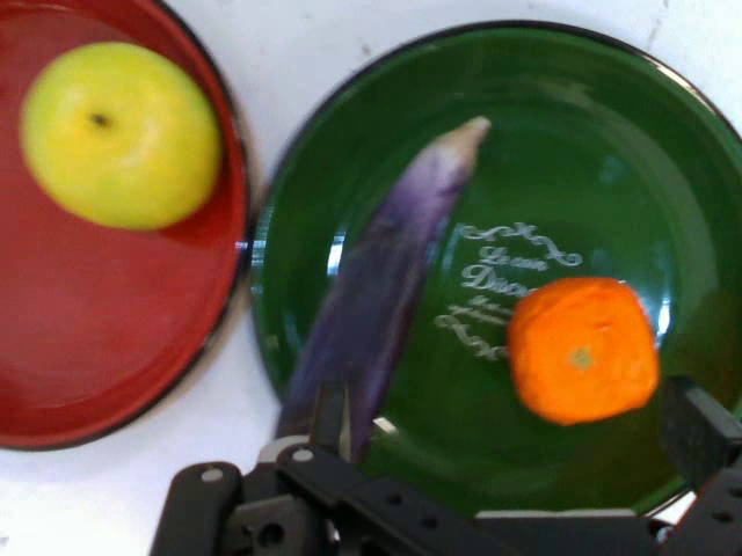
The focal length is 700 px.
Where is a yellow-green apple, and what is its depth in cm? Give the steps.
Position in the image: (119, 132)
Edge pixels: (120, 42), (120, 227)
Size in the image = 227 - 42 = 185 px
Actual size ~ 8.3 cm
Depth = focal length * actual size / size in the image = 700 * 8.3 / 185 = 31.4 cm
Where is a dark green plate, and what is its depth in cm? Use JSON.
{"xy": [649, 129], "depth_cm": 30.7}
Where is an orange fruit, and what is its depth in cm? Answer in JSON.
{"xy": [582, 351], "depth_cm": 27.2}
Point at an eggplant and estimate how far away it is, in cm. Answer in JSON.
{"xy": [383, 301], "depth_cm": 28.9}
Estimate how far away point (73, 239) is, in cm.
38.3
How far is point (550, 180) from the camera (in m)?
0.325
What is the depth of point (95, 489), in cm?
37.6
